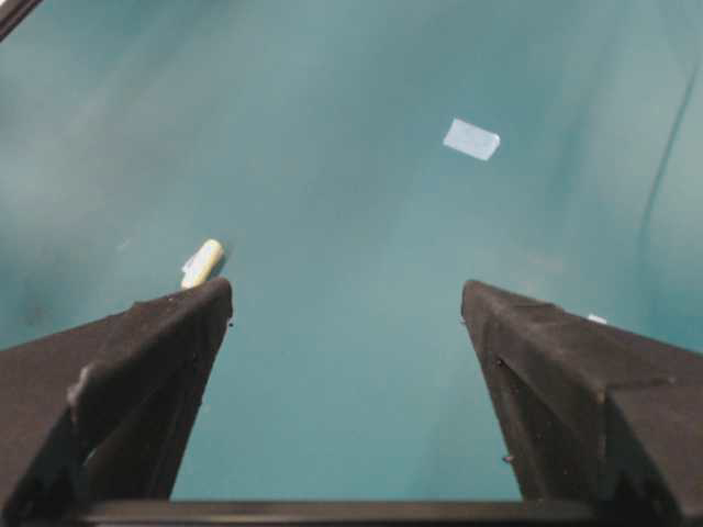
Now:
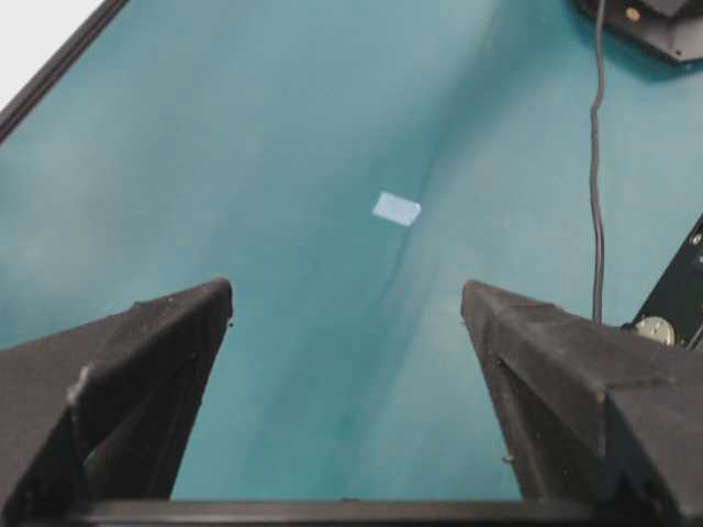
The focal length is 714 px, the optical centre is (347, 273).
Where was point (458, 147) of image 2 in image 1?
[543, 69]
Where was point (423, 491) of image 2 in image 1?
[505, 478]
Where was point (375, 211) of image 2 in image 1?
[445, 141]
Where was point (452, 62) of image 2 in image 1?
out of view
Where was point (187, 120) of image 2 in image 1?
[222, 29]
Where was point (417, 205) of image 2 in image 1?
[497, 137]
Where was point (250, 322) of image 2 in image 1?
[298, 271]
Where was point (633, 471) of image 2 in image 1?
on the gripper
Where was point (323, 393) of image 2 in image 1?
[385, 358]
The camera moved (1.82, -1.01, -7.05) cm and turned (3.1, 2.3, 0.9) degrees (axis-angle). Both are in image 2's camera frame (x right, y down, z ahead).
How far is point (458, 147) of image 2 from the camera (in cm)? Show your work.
Match in image 1: (543, 69)
Lens distortion: small
Without the rotation = (543, 69) rotated by (-3.1, -2.3, -0.9) degrees = (507, 109)
Shift in x = 507 - 458 = 49 px
Pixels from centre = 507 - 347 = 160 px
Depth = (focal length × move right - pixels from centre × move ahead) / shift = (714 × 1.82 - 160 × (-7.05)) / 49 = (1299.48 - (-1128)) / 49 = 2427.48 / 49 = 49.5 cm
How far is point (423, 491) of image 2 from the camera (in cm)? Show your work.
Match in image 1: (505, 478)
Lens distortion: small
Without the rotation = (505, 478) rotated by (-3.1, -2.3, -0.9) degrees = (481, 516)
Shift in x = 481 - 423 = 58 px
Pixels from centre = 481 - 347 = 134 px
Depth = (focal length × move right - pixels from centre × move ahead) / shift = (714 × 1.82 - 134 × (-7.05)) / 58 = (1299.48 - (-944.7)) / 58 = 2244.18 / 58 = 38.7 cm
